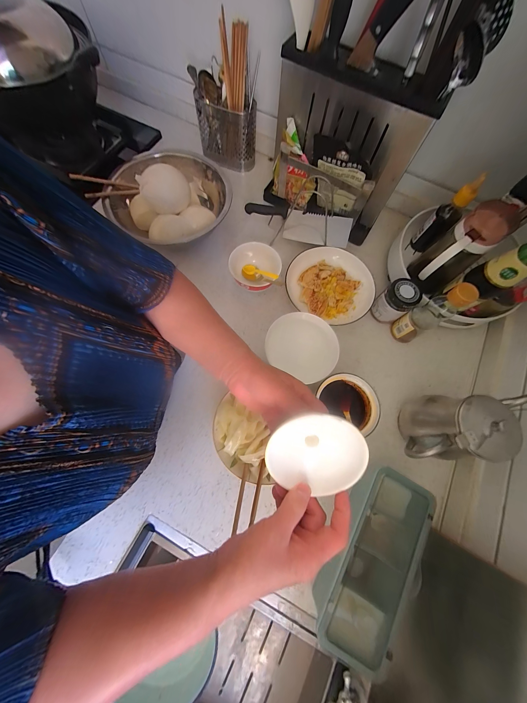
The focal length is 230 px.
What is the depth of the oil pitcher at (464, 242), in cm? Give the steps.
Edges: (416, 284), (513, 203)
Actual size ≈ 25.3 cm
Apparent size = sqrt((513 - 416)^2 + (284 - 203)^2) = 126 px
Depth = focal length * actual size / apparent size = 230 * 25.3 / 126 = 46.2 cm
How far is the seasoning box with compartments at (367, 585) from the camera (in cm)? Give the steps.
Edges: (406, 477), (337, 659)
Actual size ≈ 31.7 cm
Apparent size = sqrt((406 - 337)^2 + (659 - 477)^2) = 195 px
Depth = focal length * actual size / apparent size = 230 * 31.7 / 195 = 37.4 cm
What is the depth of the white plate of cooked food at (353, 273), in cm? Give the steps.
Edges: (285, 286), (375, 286)
Actual size ≈ 21.2 cm
Apparent size = 375 - 285 = 90 px
Depth = focal length * actual size / apparent size = 230 * 21.2 / 90 = 54.2 cm
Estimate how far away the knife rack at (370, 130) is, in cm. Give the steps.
Edges: (442, 99), (353, 242)
Actual size ≈ 37.5 cm
Apparent size = sqrt((442 - 353)^2 + (242 - 99)^2) = 168 px
Depth = focal length * actual size / apparent size = 230 * 37.5 / 168 = 51.3 cm
